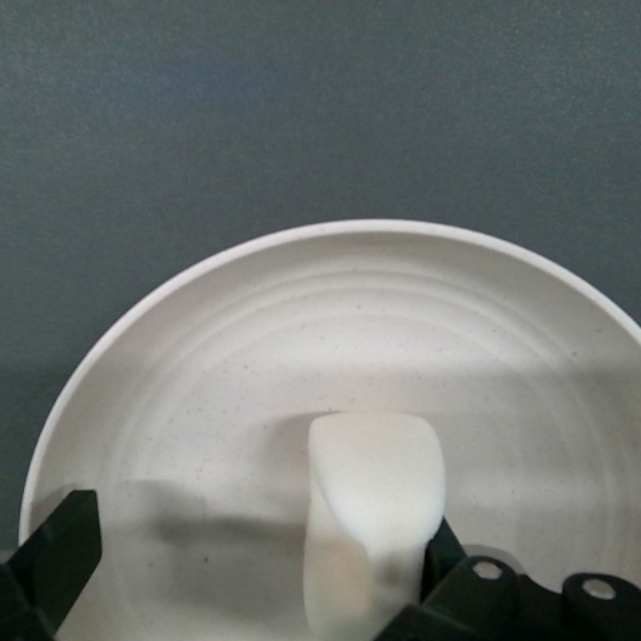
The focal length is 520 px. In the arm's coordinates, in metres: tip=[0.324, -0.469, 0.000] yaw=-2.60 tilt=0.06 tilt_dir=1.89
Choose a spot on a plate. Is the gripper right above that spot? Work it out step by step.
Plate: at (569, 428)
Where the gripper would land: (252, 517)
Gap right in the image ≈ 0.098 m
Gap up in the image ≈ 0.031 m
Image right, in the arm's axes = (cos(yaw), sin(yaw)) = (cos(-2.60), sin(-2.60)) = (-0.857, -0.516)
Image up, in the arm's axes = (-sin(yaw), cos(yaw)) = (0.516, -0.857)
Move = gap right × image right + gap up × image up = 0.098 × (-0.857, -0.516) + 0.031 × (0.516, -0.857) = (-0.068, -0.077) m
Goal = tip + move = (0.324, -0.469) + (-0.068, -0.077) = (0.256, -0.546) m
Distance to move = √((-0.068)² + (-0.077)²) = 0.103 m
Lined up (within 0.02 m)? 0.103 ≥ 0.02, so no
